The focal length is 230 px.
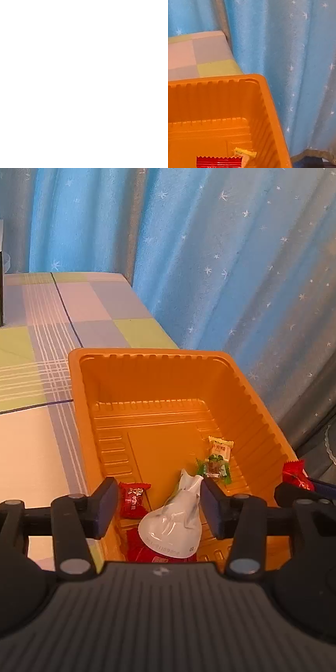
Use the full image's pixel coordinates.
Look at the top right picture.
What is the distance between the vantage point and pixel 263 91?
0.331 meters

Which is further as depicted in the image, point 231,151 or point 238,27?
point 238,27

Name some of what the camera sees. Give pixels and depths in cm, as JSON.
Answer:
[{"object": "orange tray", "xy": [189, 87], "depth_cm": 35.1}]

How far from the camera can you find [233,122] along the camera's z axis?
368 mm

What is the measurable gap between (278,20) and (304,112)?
16.96 inches

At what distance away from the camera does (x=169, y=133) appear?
0.343 m

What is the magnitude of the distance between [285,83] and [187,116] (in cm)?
56.4

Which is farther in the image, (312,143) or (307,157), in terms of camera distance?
(307,157)

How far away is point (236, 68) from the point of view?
518mm

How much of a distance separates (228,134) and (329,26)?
23.75 inches

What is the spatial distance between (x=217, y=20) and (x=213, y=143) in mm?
494

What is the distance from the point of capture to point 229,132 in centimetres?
34.9

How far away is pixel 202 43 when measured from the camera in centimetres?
64.5

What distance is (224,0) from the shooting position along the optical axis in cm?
72.8

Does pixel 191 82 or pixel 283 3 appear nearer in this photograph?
pixel 191 82

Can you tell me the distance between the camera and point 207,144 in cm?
32.8

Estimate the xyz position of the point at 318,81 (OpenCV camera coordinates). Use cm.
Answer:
(26.8, -1.6, 91.4)

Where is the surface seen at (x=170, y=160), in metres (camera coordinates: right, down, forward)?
(-0.115, 0.106, 0.300)
